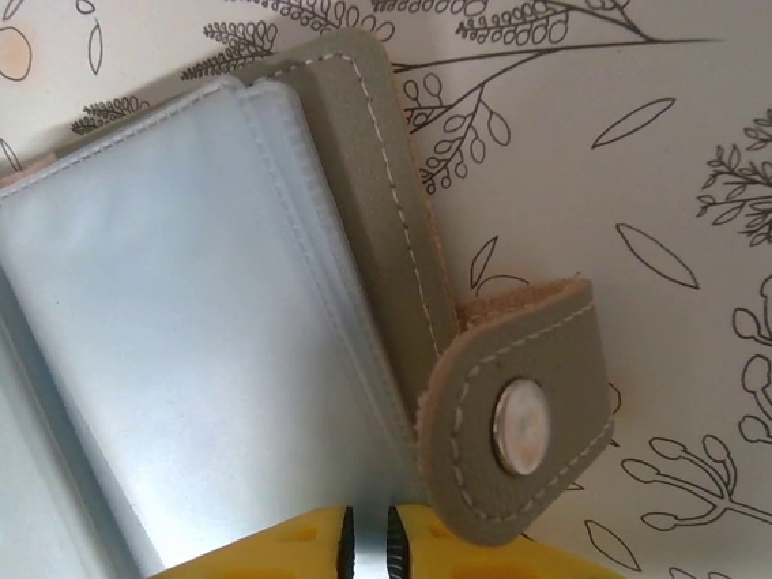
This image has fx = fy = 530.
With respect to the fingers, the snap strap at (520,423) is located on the right.
